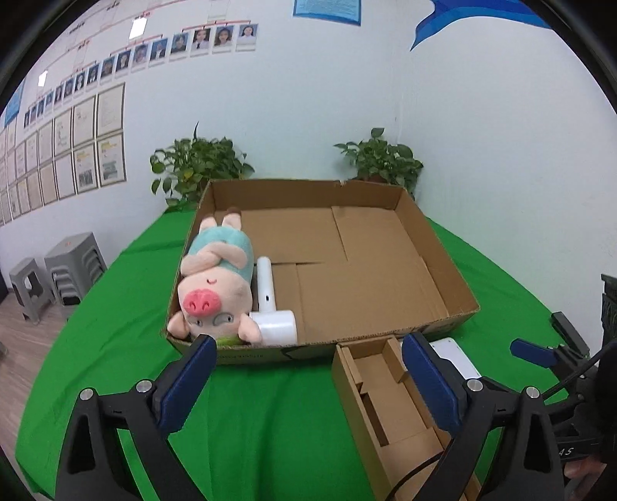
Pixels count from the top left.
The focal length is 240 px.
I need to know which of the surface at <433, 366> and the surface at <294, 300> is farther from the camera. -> The surface at <294, 300>
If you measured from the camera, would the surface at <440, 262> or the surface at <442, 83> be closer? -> The surface at <440, 262>
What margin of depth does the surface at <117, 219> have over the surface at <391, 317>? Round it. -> 0.81 m
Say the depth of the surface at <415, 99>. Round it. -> 0.90 m
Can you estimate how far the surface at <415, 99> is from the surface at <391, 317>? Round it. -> 1.16 m
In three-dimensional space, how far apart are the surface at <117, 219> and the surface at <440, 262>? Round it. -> 1.72 m
